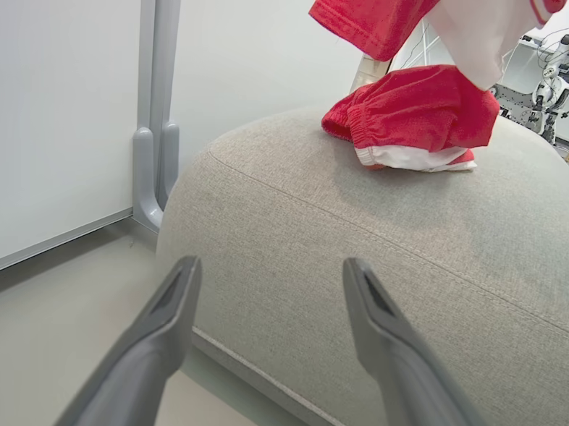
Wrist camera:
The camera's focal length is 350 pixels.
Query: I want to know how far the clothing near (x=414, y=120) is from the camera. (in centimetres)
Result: 33.3
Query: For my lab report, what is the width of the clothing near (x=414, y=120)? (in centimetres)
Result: 9.8
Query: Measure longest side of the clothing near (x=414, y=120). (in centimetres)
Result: 17.2
